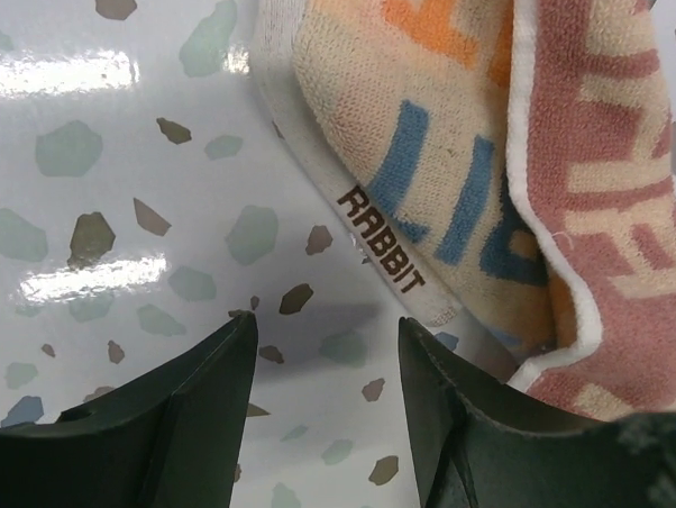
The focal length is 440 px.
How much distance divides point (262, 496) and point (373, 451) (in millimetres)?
49

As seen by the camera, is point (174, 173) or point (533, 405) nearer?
point (533, 405)

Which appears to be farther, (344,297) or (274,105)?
(344,297)

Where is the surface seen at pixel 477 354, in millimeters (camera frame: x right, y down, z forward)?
(57, 41, 178)

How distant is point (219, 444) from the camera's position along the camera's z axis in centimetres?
10.6

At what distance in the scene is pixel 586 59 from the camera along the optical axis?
0.364ft

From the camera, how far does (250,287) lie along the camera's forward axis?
15.1 centimetres

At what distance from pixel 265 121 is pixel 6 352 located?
0.365 ft

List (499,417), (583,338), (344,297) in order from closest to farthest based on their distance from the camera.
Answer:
(499,417) → (583,338) → (344,297)

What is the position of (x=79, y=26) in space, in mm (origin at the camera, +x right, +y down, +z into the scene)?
(-71, -62, 120)

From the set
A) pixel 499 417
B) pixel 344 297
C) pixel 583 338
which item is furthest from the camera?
pixel 344 297

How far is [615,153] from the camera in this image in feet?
0.41

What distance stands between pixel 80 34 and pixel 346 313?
0.12m

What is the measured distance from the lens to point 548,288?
0.503 feet

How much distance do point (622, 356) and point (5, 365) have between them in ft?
0.62

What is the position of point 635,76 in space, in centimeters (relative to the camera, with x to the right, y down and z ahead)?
(7.7, -4.6, 10.9)

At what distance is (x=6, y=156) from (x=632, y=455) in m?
0.16

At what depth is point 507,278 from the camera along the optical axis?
14.9 centimetres

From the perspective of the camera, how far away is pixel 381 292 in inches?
6.37

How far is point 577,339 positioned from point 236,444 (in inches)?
3.85

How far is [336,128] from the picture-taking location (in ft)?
0.39

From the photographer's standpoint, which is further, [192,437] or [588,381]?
[588,381]

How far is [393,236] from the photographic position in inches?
5.99
